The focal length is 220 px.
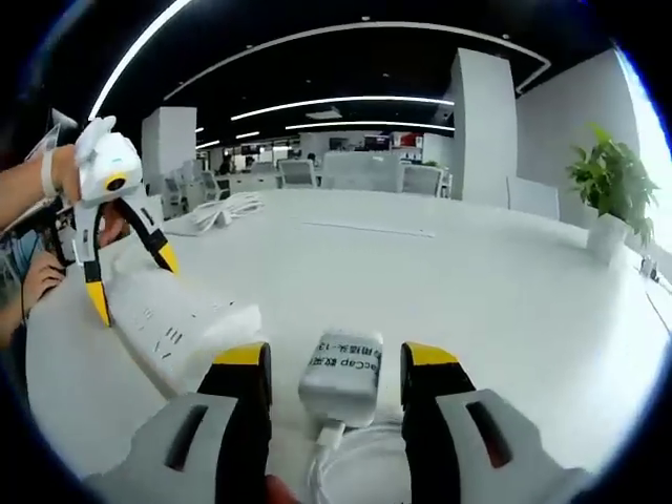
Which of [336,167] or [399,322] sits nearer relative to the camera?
[399,322]

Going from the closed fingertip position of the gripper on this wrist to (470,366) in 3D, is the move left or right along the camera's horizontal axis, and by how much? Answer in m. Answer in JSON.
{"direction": "right", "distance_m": 0.082}

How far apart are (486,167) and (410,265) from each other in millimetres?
2501

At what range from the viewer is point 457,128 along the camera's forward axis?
7.228 ft

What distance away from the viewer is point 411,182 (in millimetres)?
2006

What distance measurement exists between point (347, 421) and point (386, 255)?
0.776 ft

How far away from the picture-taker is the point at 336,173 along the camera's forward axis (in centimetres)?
121.9

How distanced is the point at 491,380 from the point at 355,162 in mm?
1222

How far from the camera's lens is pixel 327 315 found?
0.181 m

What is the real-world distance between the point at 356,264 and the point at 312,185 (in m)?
2.335

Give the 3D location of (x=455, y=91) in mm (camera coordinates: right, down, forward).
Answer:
(1556, -2089, 2035)

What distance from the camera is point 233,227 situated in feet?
1.426

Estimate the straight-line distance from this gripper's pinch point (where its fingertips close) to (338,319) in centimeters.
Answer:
4.9

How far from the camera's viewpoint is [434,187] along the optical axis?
1968 mm

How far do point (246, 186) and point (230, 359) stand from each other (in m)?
3.083

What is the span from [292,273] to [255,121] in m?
5.743

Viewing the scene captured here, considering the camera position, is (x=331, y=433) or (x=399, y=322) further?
(x=399, y=322)

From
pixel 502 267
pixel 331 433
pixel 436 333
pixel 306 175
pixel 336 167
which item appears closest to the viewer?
pixel 331 433

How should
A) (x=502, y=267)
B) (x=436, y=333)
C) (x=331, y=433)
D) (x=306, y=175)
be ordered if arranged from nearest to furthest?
(x=331, y=433) → (x=436, y=333) → (x=502, y=267) → (x=306, y=175)

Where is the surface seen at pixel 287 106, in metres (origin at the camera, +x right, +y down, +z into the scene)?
(-1.143, -3.355, 4.271)

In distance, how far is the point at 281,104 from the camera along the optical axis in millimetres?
4178

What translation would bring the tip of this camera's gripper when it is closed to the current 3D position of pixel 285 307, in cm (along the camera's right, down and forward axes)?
(-5.7, -0.5, 6.4)

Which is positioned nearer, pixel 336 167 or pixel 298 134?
pixel 336 167

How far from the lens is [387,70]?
114.09 inches

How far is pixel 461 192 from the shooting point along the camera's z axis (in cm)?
219.7

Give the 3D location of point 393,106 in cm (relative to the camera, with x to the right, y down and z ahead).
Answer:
(134.4, -342.6, 433.0)

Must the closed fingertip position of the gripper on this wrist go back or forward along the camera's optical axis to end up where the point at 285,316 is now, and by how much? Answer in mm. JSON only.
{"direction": "forward", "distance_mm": 51}
